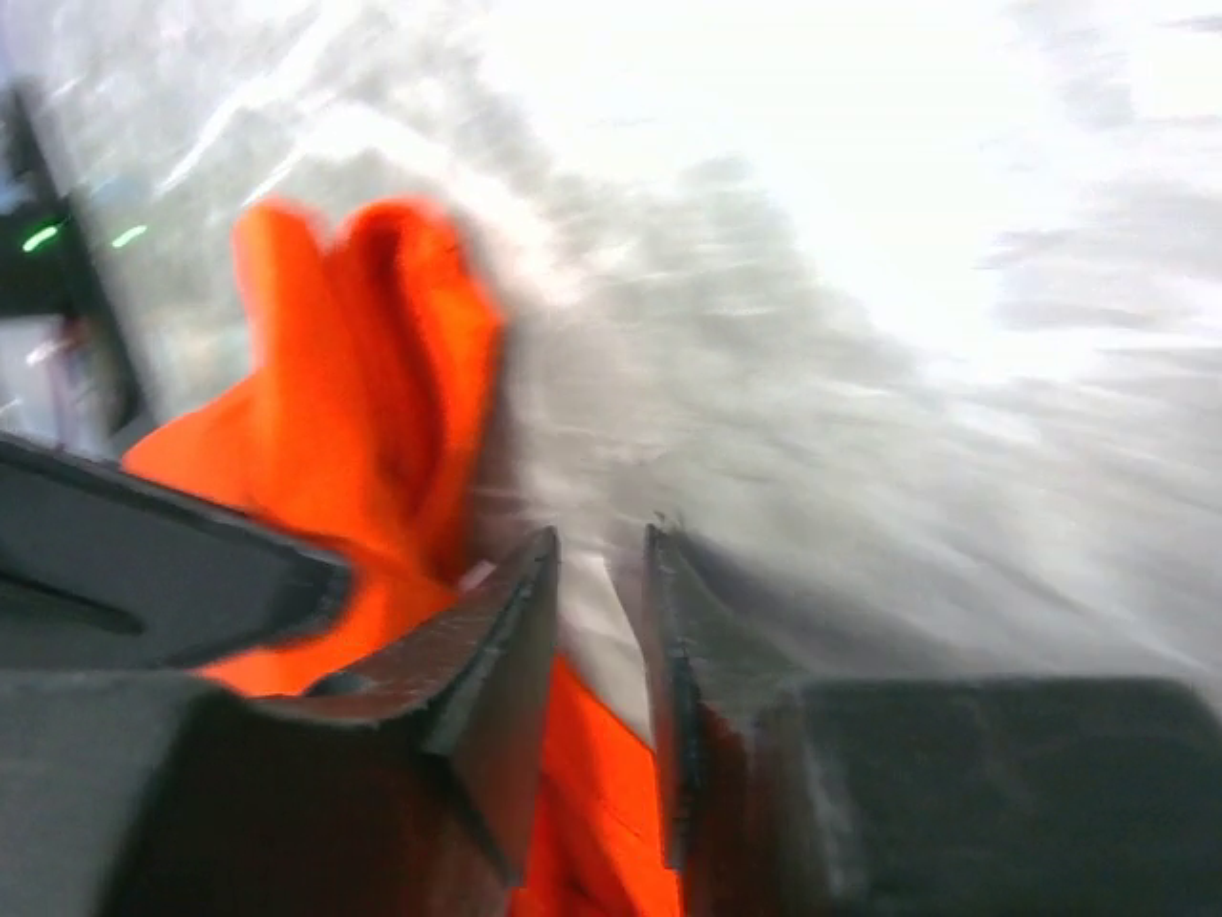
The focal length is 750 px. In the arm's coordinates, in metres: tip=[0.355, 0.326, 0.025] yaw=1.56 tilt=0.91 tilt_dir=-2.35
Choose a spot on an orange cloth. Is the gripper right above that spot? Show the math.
Orange cloth: pixel (346, 444)
Spot straight below the gripper: (632, 533)
Gap right in the picture ≈ -0.049 m
Gap up in the picture ≈ 0.016 m
Picture right, in the arm's axes = (cos(yaw), sin(yaw)) = (cos(1.56), sin(1.56)) = (0.011, 1.000)
Picture up, in the arm's axes = (-sin(yaw), cos(yaw)) = (-1.000, 0.011)
Move = gap right × picture right + gap up × picture up = -0.049 × (0.011, 1.000) + 0.016 × (-1.000, 0.011) = (-0.017, -0.049) m
Target = tip + move = (0.355, 0.326) + (-0.017, -0.049) = (0.338, 0.277) m
Length of the move = √((-0.017)² + (-0.049)²) = 0.052 m
Lined up (within 0.02 m)? 0.052 ≥ 0.02, so no
